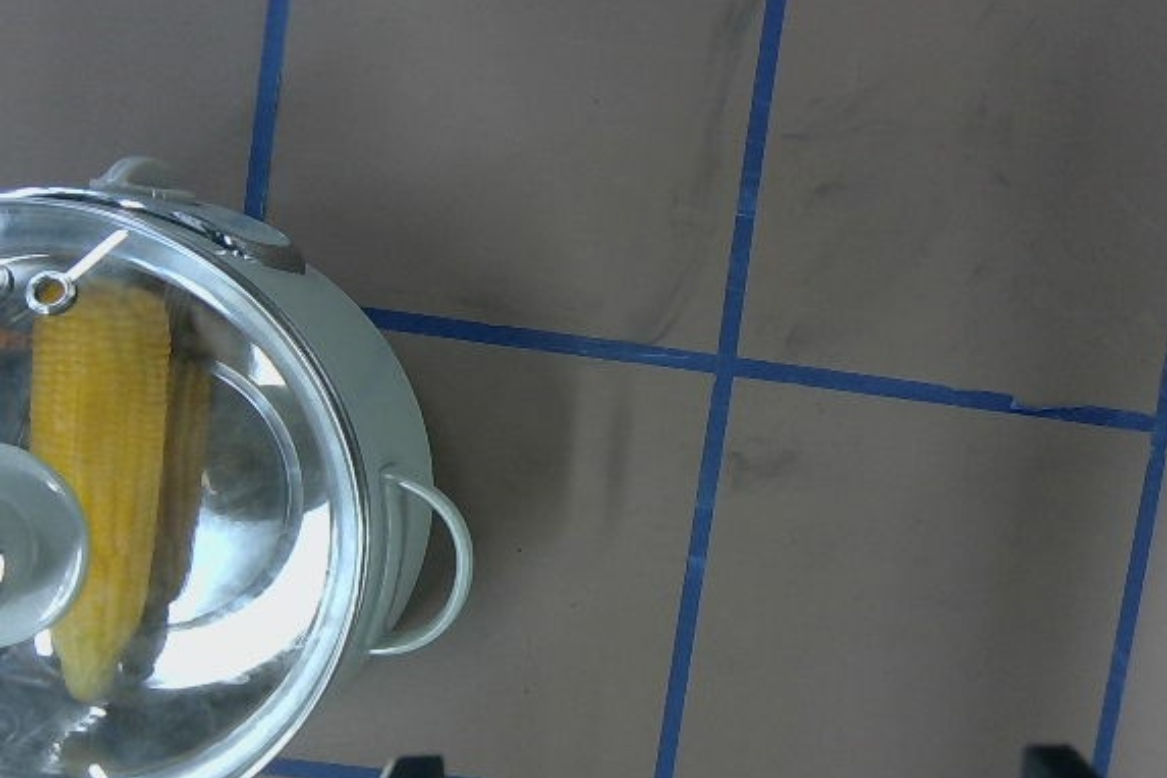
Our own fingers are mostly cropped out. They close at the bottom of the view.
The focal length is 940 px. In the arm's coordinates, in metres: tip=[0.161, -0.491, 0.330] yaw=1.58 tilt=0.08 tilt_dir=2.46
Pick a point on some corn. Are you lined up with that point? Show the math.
Corn: at (102, 465)
Spot straight below the gripper: (650, 515)
Offset right in the image ≈ -0.224 m
Offset up in the image ≈ 0.037 m
Image right, in the arm's axes = (cos(yaw), sin(yaw)) = (cos(1.58), sin(1.58)) = (-0.009, 1.000)
Image up, in the arm's axes = (-sin(yaw), cos(yaw)) = (-1.000, -0.009)
Move = offset right × image right + offset up × image up = -0.224 × (-0.009, 1.000) + 0.037 × (-1.000, -0.009) = (-0.035, -0.224) m
Target = tip + move = (0.161, -0.491) + (-0.035, -0.224) = (0.126, -0.715) m
Distance to move = √((-0.035)² + (-0.224)²) = 0.227 m
Lined up (within 0.02 m)? 0.227 ≥ 0.02, so no
